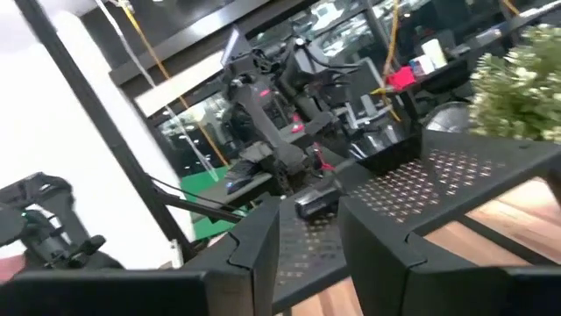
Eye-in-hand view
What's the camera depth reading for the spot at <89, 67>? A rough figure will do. The spot at <89, 67> sits about 3.4m away.
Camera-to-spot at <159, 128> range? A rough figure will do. The depth is 3.6m.
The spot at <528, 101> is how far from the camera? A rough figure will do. 0.3m, roughly.
